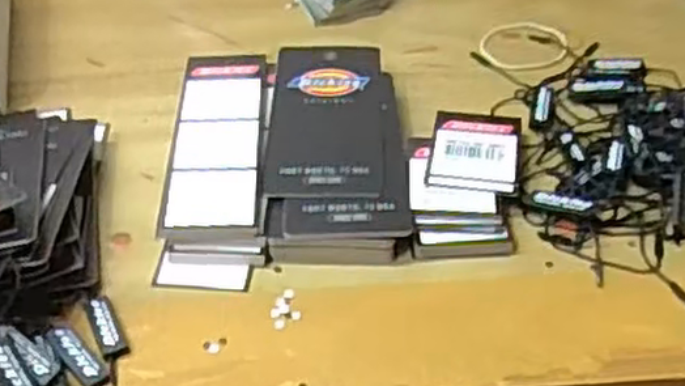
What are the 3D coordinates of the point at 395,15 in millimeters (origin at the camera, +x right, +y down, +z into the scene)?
(29, -96, 494)

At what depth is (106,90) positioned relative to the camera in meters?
0.446

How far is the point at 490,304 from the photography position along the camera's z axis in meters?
0.339

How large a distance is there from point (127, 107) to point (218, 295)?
133 millimetres

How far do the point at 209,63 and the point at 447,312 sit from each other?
175 millimetres

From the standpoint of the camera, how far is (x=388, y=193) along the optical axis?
0.365 meters

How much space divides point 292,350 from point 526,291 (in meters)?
0.092

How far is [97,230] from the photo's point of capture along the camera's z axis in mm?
372

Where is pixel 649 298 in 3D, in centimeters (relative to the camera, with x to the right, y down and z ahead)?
(11.4, 4.0, 34.1)

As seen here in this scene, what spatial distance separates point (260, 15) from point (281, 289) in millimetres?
205

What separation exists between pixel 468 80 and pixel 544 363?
0.173m

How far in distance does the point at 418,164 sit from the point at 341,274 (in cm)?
6.3

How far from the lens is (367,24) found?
487 millimetres

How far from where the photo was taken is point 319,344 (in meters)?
0.326

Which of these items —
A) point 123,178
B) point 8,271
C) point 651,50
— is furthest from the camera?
point 651,50

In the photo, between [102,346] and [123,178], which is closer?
[102,346]

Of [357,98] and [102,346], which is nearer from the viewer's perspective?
[102,346]

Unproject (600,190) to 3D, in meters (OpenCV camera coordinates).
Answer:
(0.107, -0.001, 0.381)

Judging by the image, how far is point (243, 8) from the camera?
0.505 metres

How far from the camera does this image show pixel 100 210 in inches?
15.07

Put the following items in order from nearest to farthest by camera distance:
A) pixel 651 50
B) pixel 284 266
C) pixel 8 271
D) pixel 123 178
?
pixel 8 271 < pixel 284 266 < pixel 123 178 < pixel 651 50

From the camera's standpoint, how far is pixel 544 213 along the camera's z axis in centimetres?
37.3

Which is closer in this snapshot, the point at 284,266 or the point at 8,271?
the point at 8,271
